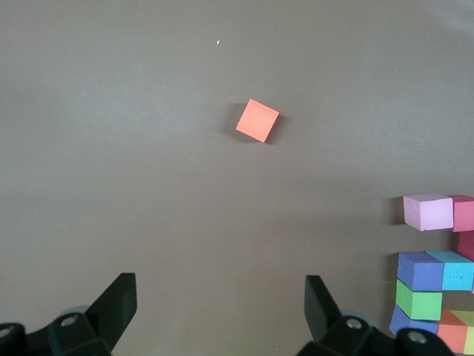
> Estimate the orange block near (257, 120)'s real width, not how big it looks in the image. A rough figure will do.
About 58 millimetres
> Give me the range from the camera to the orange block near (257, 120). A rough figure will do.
About 536 millimetres
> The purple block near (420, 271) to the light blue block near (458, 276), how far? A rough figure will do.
About 77 millimetres
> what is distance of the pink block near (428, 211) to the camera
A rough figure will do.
About 553 millimetres
